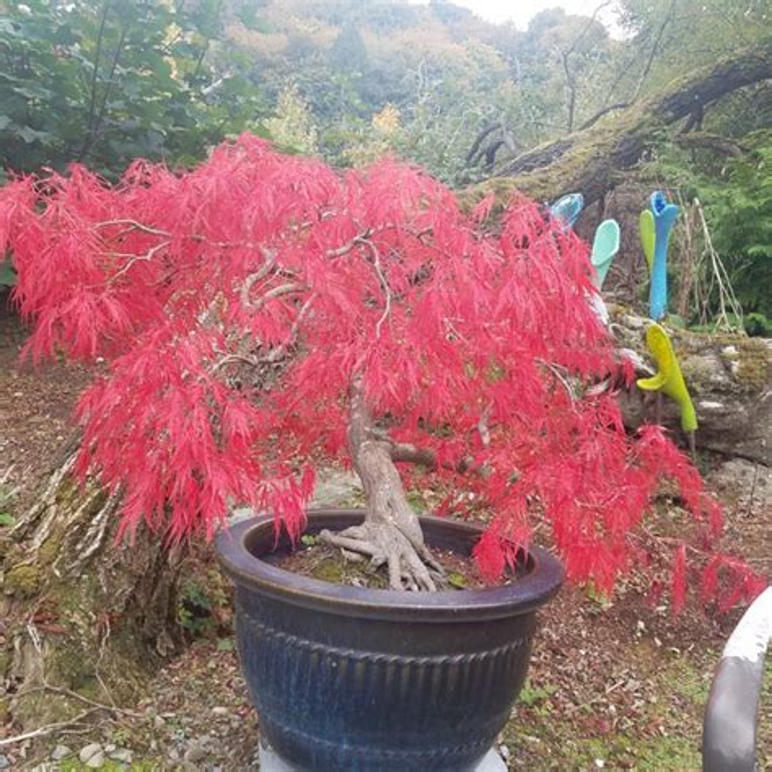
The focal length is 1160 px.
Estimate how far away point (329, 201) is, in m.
1.47
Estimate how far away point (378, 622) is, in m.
1.41
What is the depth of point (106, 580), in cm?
171.3
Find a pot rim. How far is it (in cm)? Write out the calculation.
Location: (383, 600)
Edge pixels: (220, 561), (552, 593)
Apparent size = √((552 - 220)² + (593 - 561)²) = 334 px
True size ≈ 41.0 cm
Depth = focal length · true size / apparent size = 1160 · 41.0 / 334 = 142.4 cm
